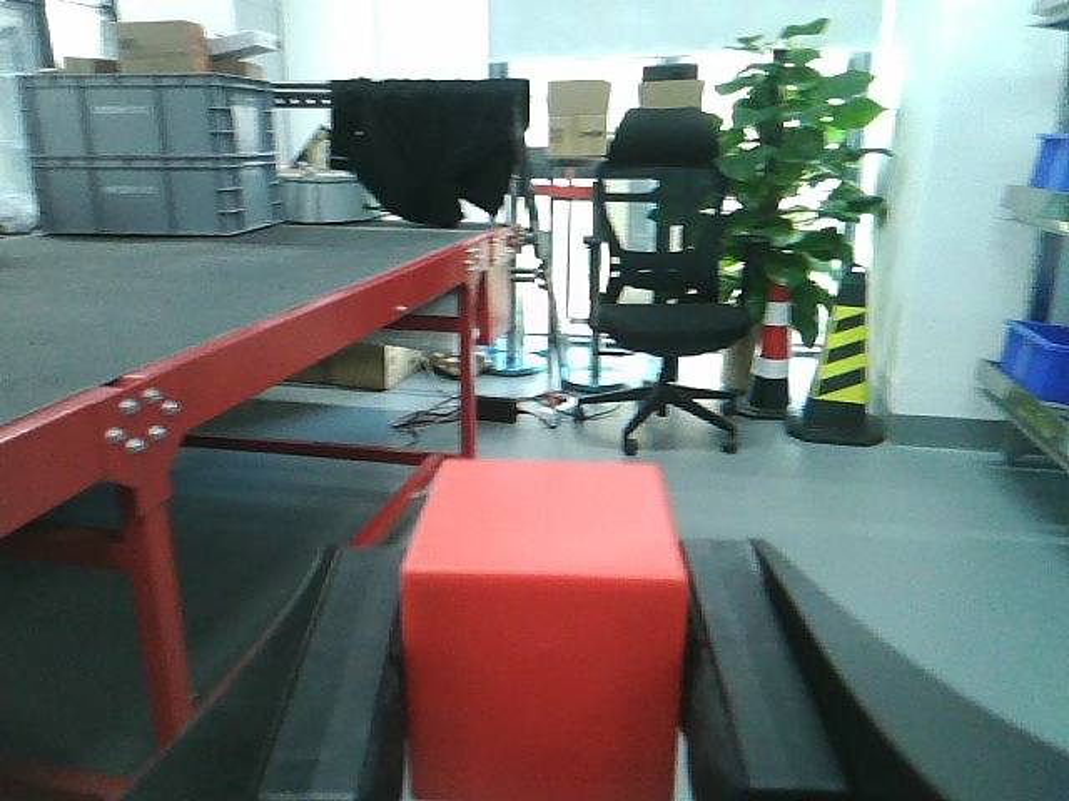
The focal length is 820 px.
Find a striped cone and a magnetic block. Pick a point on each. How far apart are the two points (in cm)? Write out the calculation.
Striped cone: pixel (832, 418), depth ≈ 298.7 cm
Magnetic block: pixel (543, 571), depth ≈ 9.1 cm
Offset across the image ≈ 108.6 cm
Depth offset = 298.7 − 9.1 = 289.6 cm
Distance = √(offset across the image² + depth offset²) = √(108.6² + 289.6²) = 309.3 cm
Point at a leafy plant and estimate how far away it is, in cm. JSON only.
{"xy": [789, 159], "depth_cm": 305.2}
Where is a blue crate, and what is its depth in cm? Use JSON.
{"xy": [1038, 346], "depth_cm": 225.0}
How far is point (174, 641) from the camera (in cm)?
105.8
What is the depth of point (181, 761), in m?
0.075
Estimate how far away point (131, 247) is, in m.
2.132
